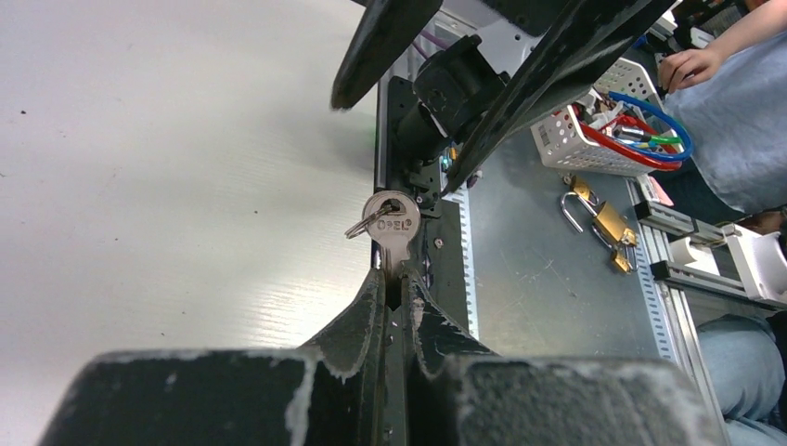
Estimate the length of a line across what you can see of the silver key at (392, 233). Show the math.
Real span ≈ 1.6 cm
Opposite edges: (375, 241), (418, 224)
Span in pixels = √((418 - 375)² + (241 - 224)²) = 46 px
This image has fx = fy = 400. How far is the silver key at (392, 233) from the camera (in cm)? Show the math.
Distance = focal length · real span / span in pixels = 400 · 1.6 / 46 = 13.9 cm
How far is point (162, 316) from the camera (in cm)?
30.8
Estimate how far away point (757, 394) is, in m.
0.723
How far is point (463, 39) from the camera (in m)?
0.381
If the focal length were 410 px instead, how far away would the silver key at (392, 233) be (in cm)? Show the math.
Distance = focal length · real span / span in pixels = 410 · 1.6 / 46 = 14.3 cm
